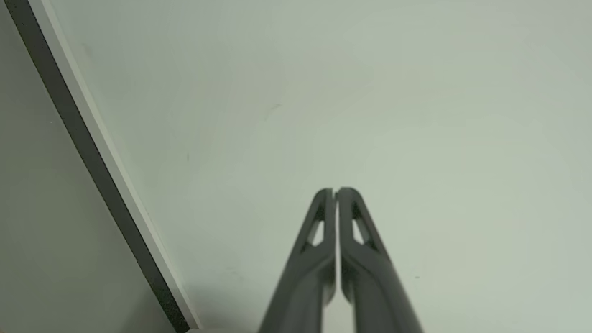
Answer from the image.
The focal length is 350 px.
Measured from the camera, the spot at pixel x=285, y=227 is 69.6cm away.
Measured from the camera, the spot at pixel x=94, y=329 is 65.3cm away.
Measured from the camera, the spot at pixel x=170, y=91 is 58.7cm away.
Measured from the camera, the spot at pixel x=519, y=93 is 50.7cm away.
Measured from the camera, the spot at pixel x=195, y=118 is 60.6cm away.
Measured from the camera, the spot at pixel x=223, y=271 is 78.1cm away.
